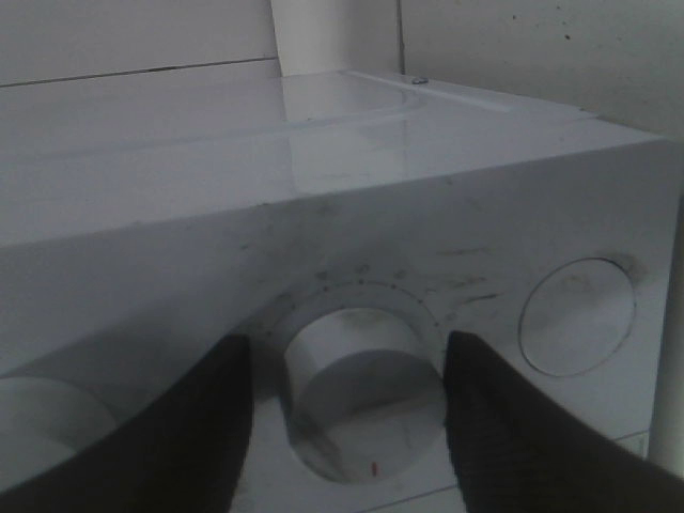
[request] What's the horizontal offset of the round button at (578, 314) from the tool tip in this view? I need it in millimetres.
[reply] 65 millimetres to the right
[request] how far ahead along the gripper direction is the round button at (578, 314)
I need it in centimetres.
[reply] 2.6 centimetres
